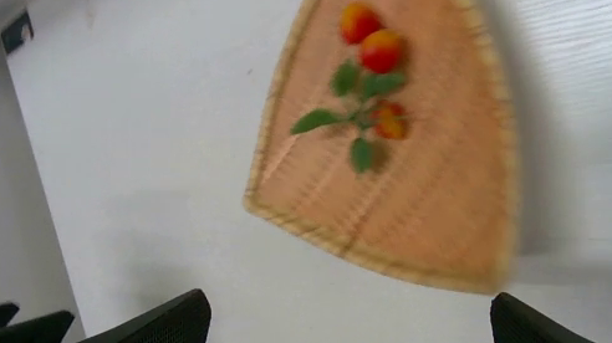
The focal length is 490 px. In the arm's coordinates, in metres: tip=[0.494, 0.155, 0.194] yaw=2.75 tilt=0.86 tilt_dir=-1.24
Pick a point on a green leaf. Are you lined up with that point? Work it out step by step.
Green leaf: pixel (317, 118)
Going straight down, the gripper lands at: (504, 225)
Error right in the image ≈ -0.159 m
Error up in the image ≈ 0.046 m
Image right, in the arm's axes = (cos(yaw), sin(yaw)) = (cos(2.75), sin(2.75)) = (-0.924, 0.382)
Image up, in the arm's axes = (-sin(yaw), cos(yaw)) = (-0.382, -0.924)
Move = error right × image right + error up × image up = -0.159 × (-0.924, 0.382) + 0.046 × (-0.382, -0.924) = (0.129, -0.103) m
Target = tip + move = (0.494, 0.155) + (0.129, -0.103) = (0.623, 0.052) m
Distance to move = √(0.129² + (-0.103)²) = 0.165 m
Lined up (within 0.02 m)? 0.165 ≥ 0.02, so no
